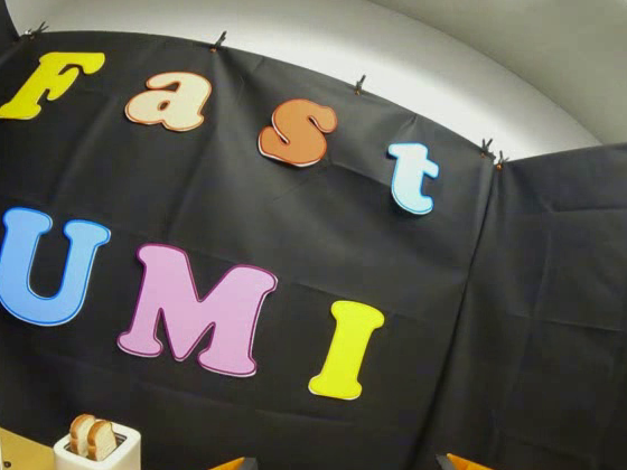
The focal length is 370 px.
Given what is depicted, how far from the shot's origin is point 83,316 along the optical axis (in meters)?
0.740

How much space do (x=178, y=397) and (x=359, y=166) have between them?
2.948 feet

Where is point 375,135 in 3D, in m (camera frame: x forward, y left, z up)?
(1.148, -0.197, 0.383)

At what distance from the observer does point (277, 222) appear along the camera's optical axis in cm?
94.6

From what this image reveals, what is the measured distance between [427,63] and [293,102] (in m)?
0.808

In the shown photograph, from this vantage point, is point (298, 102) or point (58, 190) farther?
point (298, 102)

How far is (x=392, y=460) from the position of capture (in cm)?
85.7

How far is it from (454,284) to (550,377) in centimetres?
46.5

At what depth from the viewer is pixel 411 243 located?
1.065 meters

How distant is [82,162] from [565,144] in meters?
2.378

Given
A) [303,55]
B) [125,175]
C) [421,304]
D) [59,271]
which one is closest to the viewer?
[59,271]

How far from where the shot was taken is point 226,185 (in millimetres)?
929

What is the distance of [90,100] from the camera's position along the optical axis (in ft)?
2.768

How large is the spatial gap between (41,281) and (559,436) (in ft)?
4.456

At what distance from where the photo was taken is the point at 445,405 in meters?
0.876

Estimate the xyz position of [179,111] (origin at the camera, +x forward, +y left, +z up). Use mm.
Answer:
(944, 391, 426)

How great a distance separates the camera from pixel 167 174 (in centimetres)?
89.0

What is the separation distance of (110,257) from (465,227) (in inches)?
43.12

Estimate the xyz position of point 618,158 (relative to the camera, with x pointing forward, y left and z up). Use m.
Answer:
(0.805, -0.937, 0.346)

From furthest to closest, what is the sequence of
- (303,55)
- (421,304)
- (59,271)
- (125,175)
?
1. (303,55)
2. (421,304)
3. (125,175)
4. (59,271)

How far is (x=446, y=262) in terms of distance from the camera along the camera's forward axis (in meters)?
1.088

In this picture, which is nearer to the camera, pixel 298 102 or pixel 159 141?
pixel 159 141

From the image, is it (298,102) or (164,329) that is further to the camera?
(298,102)
